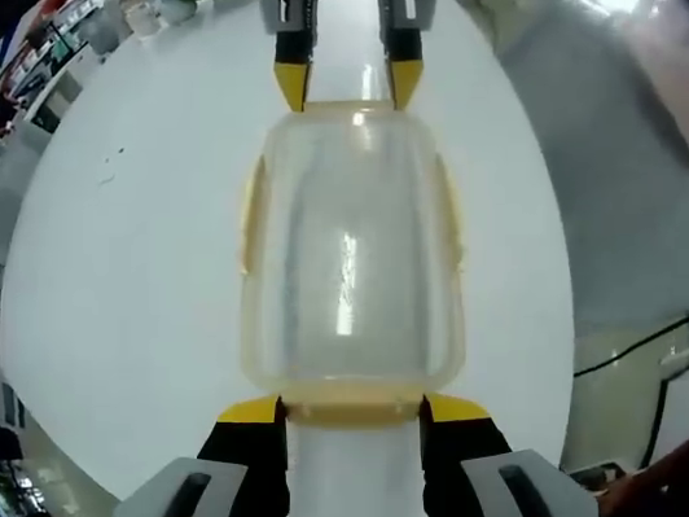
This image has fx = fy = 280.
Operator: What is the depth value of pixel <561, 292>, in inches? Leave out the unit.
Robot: 8.1
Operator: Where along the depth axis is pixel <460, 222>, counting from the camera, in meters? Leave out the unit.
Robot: 0.230
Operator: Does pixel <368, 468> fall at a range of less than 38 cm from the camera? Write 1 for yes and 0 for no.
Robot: 1
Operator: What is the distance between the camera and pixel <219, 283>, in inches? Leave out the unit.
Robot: 9.0
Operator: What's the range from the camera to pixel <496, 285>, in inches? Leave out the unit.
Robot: 8.4
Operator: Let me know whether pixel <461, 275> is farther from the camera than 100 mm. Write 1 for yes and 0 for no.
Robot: 1
